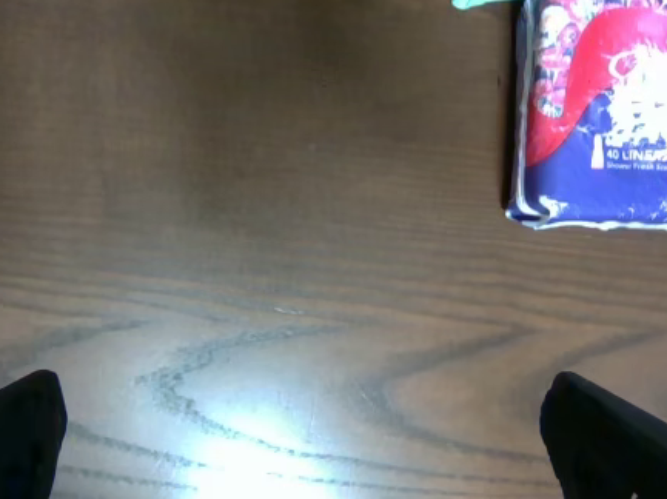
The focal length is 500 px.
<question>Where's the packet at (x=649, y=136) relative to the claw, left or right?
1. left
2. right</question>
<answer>2</answer>
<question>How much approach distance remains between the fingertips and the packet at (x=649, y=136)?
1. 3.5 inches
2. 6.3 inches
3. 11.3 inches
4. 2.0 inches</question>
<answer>2</answer>
